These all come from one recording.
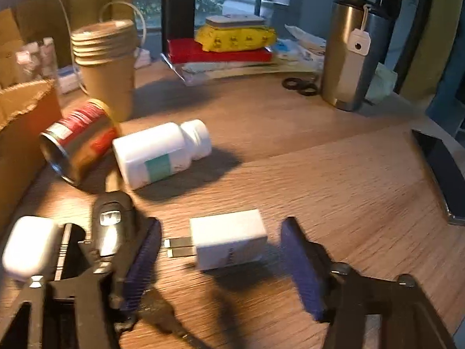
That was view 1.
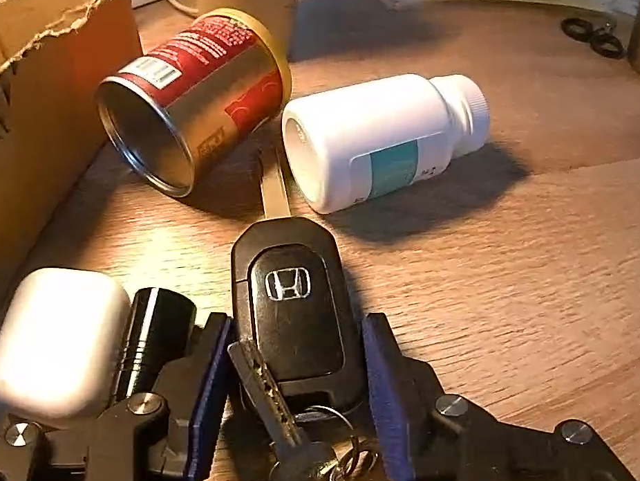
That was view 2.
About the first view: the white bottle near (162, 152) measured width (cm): 4.0
